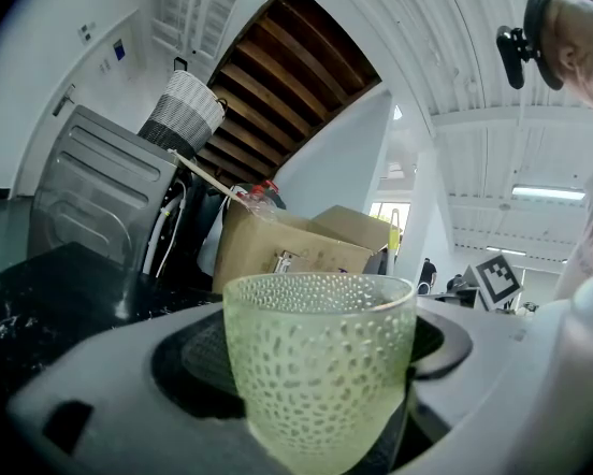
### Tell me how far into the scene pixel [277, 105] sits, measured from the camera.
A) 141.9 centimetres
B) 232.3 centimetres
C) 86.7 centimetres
A

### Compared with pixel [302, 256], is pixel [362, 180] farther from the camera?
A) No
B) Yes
B

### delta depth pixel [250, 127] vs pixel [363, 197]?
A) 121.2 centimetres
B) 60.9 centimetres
B

